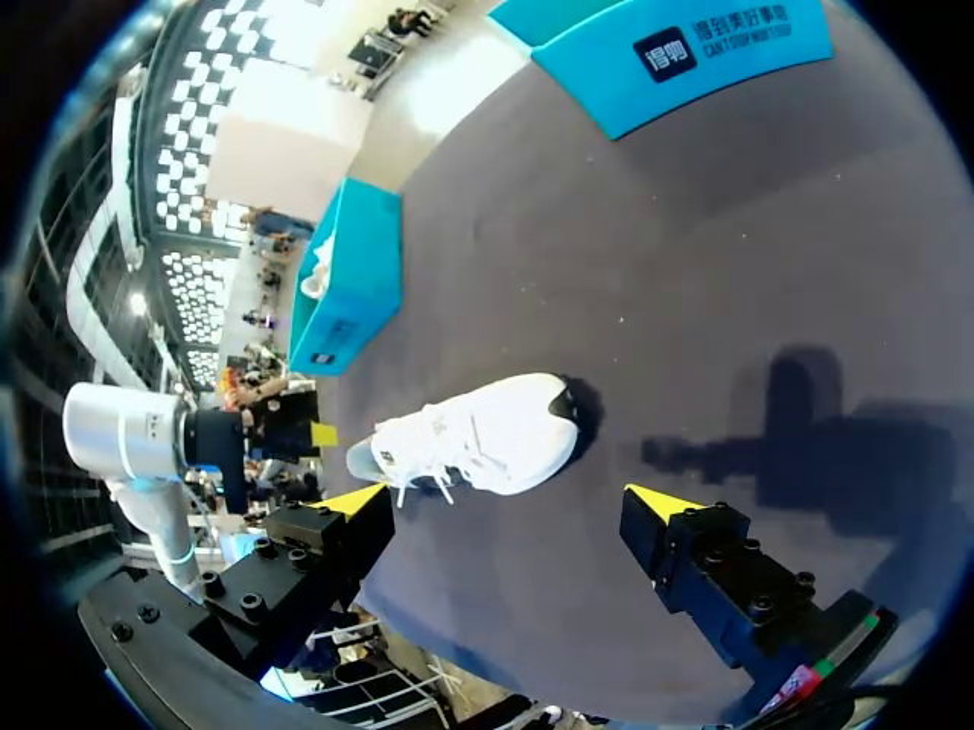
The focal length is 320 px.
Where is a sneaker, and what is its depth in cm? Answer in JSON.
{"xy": [478, 432], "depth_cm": 26.6}
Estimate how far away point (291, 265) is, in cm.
585.8
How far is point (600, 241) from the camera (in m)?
0.279
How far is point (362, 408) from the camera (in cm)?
61.3
